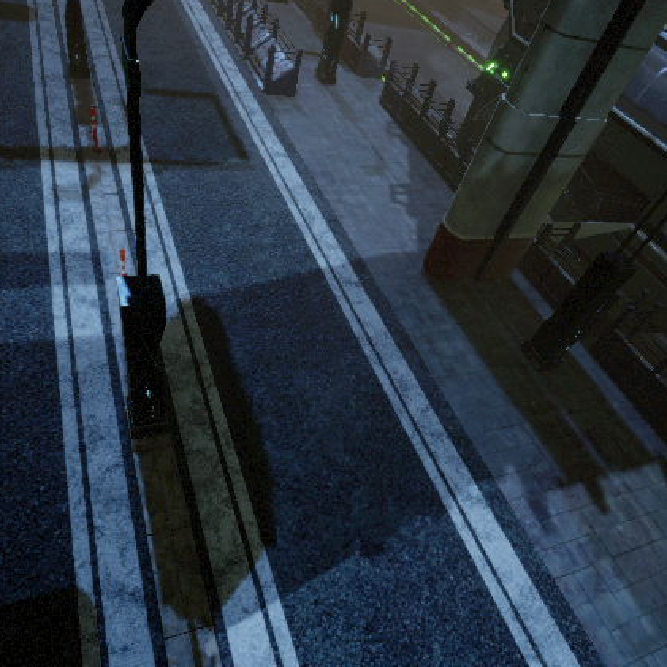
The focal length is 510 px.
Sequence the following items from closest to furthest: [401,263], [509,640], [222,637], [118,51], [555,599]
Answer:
[222,637] < [509,640] < [555,599] < [401,263] < [118,51]

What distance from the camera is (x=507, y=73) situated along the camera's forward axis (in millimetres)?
14551

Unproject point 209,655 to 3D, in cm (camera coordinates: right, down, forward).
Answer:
(-139, 361, 528)

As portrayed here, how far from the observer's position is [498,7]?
32.2 meters

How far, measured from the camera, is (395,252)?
11828mm

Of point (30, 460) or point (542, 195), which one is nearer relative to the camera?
point (30, 460)

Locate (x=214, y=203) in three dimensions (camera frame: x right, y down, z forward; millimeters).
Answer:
(-2633, -2792, 11456)

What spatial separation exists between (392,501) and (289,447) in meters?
1.72

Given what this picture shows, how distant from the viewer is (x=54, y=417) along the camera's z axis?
6.90m

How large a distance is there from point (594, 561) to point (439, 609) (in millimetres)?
2752

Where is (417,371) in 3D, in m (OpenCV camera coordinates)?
(1.52, 0.74, 9.31)

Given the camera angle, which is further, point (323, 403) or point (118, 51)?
point (118, 51)

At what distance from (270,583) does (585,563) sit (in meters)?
4.73

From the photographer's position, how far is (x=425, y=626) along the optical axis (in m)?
6.10

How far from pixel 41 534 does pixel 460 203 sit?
8942mm

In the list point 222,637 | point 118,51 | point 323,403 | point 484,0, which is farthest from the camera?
point 484,0

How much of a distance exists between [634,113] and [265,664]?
41.0 ft

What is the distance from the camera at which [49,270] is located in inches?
349

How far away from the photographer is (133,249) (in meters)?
9.80

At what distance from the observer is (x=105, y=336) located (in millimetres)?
8165

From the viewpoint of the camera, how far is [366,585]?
6293mm

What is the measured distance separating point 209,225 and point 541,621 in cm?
922

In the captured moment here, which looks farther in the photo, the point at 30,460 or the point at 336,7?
the point at 336,7
